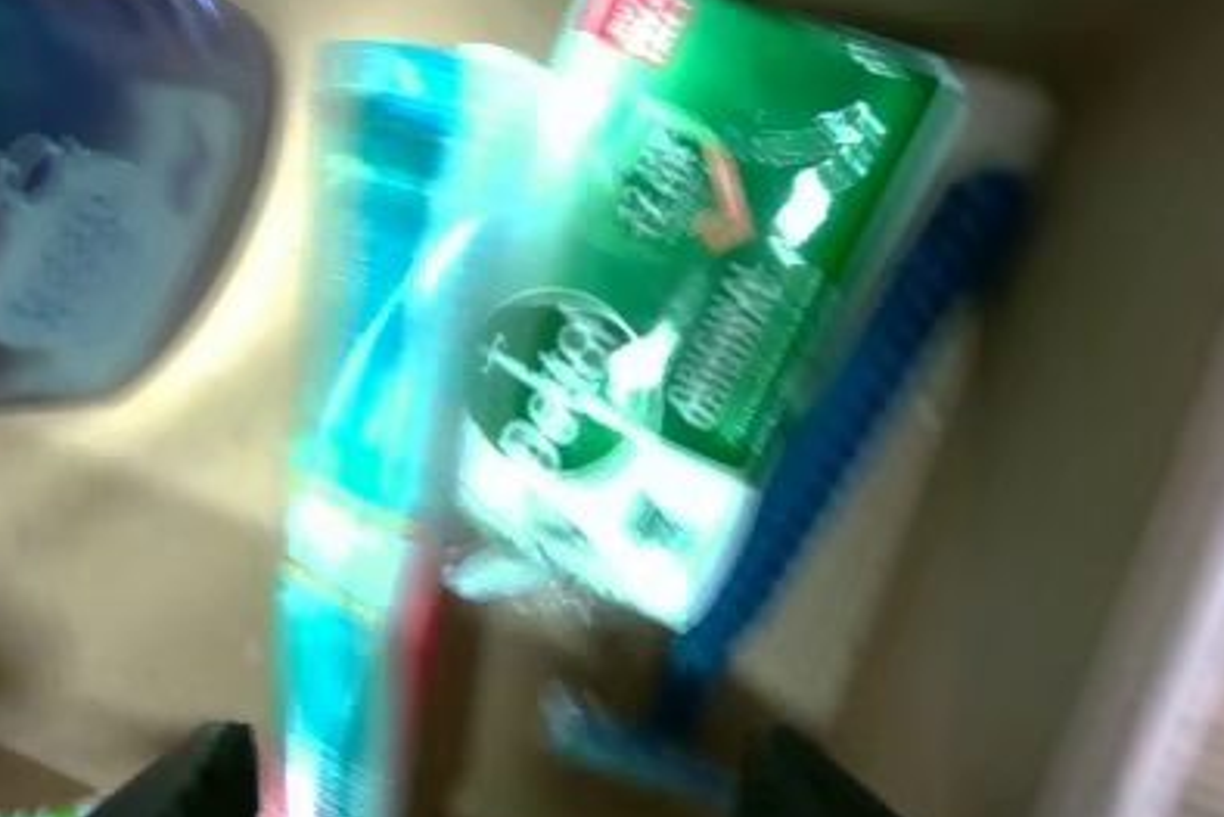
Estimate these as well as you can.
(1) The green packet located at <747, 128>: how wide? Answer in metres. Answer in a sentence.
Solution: The width of the green packet located at <747, 128> is 0.049 m.
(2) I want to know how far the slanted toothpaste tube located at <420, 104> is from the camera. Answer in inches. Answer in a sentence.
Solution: Seen from the camera, the slanted toothpaste tube located at <420, 104> lies at a depth of 4.5 in.
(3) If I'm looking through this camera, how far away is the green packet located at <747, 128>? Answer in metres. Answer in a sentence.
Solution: The green packet located at <747, 128> lies at roughly 0.141 m from the camera.
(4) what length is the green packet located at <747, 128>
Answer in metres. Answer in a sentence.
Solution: Measured along its longest side, the green packet located at <747, 128> is about 0.088 m.
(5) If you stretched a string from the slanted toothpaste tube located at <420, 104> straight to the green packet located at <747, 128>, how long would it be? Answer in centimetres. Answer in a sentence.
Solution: Measured point to point, the slanted toothpaste tube located at <420, 104> and the green packet located at <747, 128> are 5.2 cm apart.
